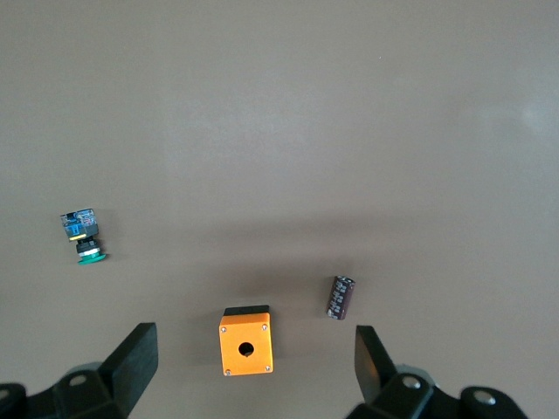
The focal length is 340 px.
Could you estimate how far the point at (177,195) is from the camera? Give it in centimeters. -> 51.4
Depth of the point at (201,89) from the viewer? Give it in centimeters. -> 49.4
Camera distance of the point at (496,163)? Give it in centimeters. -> 52.5
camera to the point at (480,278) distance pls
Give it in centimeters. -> 55.0
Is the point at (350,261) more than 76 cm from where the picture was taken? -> No.
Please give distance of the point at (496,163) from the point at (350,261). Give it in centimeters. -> 27.5
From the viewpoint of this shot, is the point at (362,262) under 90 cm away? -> Yes.
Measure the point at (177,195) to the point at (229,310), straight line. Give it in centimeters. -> 19.9
